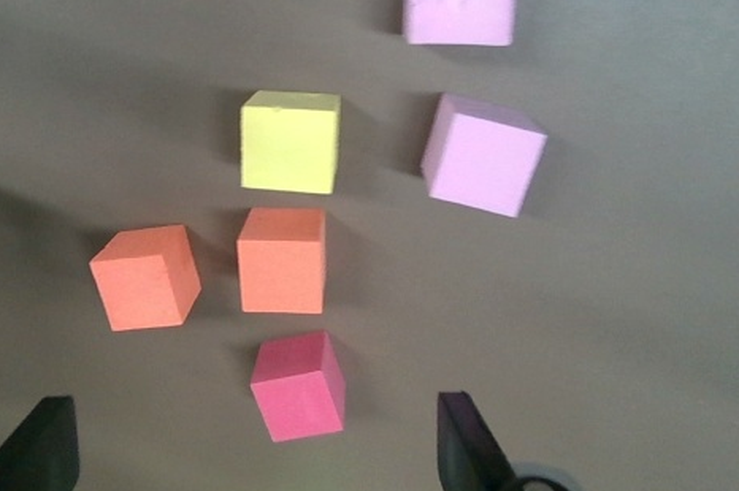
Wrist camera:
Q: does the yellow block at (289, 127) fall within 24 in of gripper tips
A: Yes
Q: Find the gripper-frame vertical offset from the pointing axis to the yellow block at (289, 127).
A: The TCP, moving up or down in the gripper's own frame to center on the yellow block at (289, 127), needs to go 6.4 cm up.
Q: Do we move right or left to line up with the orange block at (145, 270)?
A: To reach the orange block at (145, 270), the hand has to go left.
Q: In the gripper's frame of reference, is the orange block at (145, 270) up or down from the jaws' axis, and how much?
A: The up/down move of the end effector in its own frame that lines it up with the orange block at (145, 270) is 4.3 cm down.
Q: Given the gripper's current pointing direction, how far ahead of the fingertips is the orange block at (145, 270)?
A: To be level with the orange block at (145, 270), the gripper must still advance 29.4 cm.
